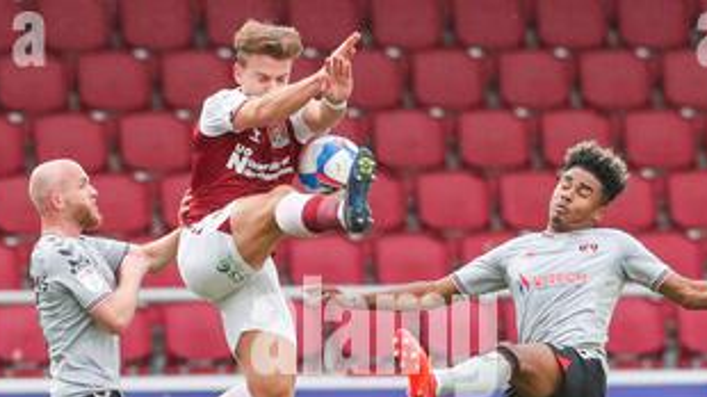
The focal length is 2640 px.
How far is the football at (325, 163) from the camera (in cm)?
932.8
